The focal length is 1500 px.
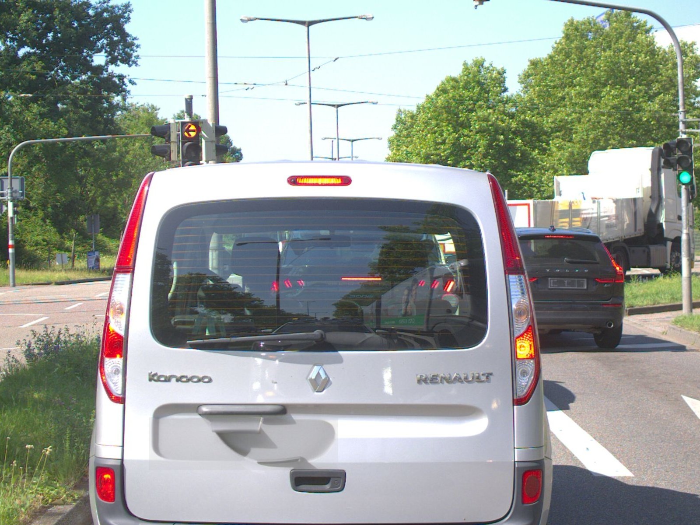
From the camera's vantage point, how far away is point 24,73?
225 feet

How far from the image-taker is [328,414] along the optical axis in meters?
5.31

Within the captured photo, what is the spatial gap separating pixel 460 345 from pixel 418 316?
90 centimetres

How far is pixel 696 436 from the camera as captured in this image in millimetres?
11533

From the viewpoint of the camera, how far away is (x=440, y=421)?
536 centimetres

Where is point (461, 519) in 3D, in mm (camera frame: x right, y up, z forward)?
(399, -911, 5365)

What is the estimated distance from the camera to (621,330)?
19.3 m

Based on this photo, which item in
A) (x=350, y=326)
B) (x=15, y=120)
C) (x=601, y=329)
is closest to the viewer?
(x=350, y=326)

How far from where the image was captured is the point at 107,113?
251 ft

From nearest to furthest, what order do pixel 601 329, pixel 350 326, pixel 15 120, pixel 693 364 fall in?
pixel 350 326 → pixel 693 364 → pixel 601 329 → pixel 15 120

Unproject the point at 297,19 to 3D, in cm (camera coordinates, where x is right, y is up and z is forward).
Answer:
(-211, 963, 5968)

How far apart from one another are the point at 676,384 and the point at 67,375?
6.28 meters

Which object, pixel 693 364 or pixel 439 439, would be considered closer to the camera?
pixel 439 439

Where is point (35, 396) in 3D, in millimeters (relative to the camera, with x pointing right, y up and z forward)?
(-2383, -1011, 11358)

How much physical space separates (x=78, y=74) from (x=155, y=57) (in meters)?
3.93

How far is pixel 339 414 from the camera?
17.4ft

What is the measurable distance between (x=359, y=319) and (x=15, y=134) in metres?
63.3

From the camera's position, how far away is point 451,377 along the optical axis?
17.6 ft

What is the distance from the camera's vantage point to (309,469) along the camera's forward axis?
5553 millimetres

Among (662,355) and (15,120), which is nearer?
(662,355)

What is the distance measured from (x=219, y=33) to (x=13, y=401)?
13675 mm

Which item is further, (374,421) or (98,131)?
(98,131)

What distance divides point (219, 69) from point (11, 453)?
15935 mm
